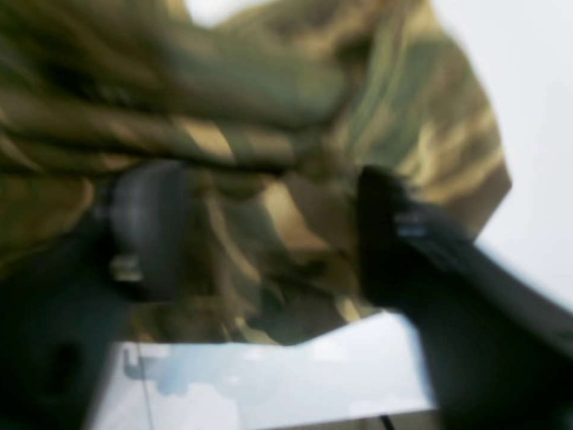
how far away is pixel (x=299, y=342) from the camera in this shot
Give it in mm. Around 178 millimeters.
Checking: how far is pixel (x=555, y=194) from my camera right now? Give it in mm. Around 189 millimeters.
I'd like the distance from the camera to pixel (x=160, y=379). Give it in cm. Around 17.8 centimeters.
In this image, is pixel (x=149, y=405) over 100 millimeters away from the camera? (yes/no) Yes.
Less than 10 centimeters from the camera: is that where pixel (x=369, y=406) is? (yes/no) No.
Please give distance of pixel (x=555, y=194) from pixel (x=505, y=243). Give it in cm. Around 3.8 centimeters.
